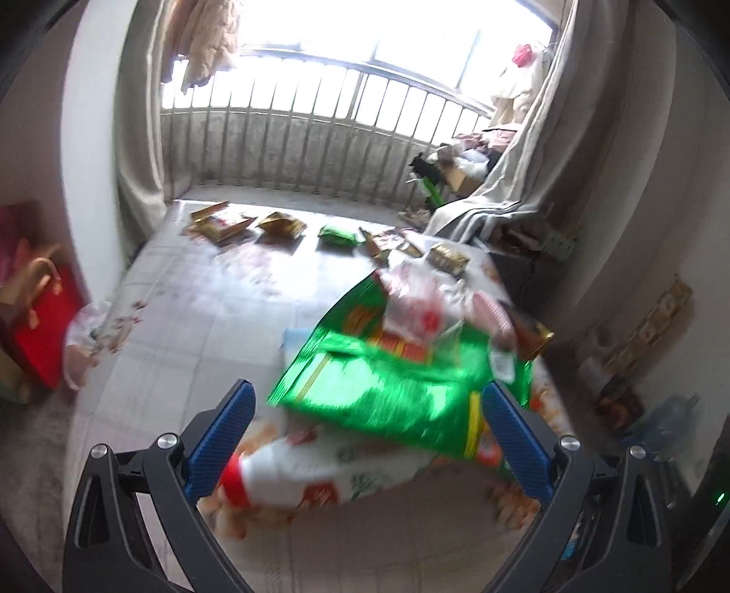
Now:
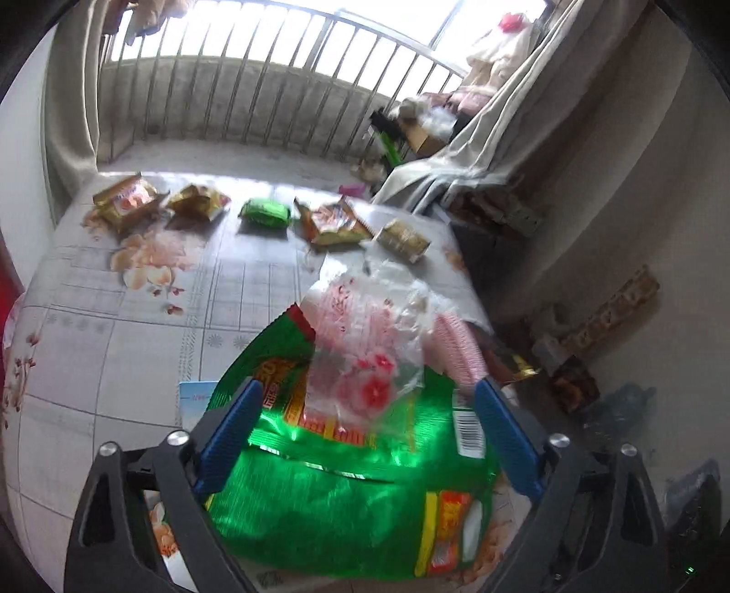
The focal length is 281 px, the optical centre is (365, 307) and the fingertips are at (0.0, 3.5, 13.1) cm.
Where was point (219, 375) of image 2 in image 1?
[317, 319]
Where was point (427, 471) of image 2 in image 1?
[471, 380]
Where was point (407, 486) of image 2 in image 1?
[456, 387]
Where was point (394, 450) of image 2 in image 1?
[445, 367]
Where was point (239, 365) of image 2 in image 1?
[335, 310]
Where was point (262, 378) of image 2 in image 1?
[350, 322]
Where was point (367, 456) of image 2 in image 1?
[426, 367]
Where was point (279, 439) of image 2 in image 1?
[364, 351]
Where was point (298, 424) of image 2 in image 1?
[377, 345]
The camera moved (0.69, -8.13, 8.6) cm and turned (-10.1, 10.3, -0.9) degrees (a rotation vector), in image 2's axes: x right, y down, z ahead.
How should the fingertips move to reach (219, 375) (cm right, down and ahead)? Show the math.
Same point in image 1: (317, 319)
Lens distortion: too large to triangulate
Depth by eye ~ 21.3 cm
Right of the camera ~ -12.5 cm
Down from the camera ~ 5.9 cm
Offset = (right, down, depth) - fingertips = (-12.5, 5.9, 21.3) - (0.0, 3.5, 13.1) = (-12.5, 2.4, 8.2) cm
Between the fingers? no
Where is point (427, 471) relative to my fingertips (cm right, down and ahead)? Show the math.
Same point in image 1: (471, 380)
Lens distortion: too large to triangulate
Depth by eye ~ 15.3 cm
Right of the camera ~ 3.9 cm
Down from the camera ~ 10.4 cm
Offset = (right, down, depth) - fingertips = (3.9, 10.4, 15.3) - (0.0, 3.5, 13.1) = (3.9, 6.9, 2.2) cm
Between the fingers? no
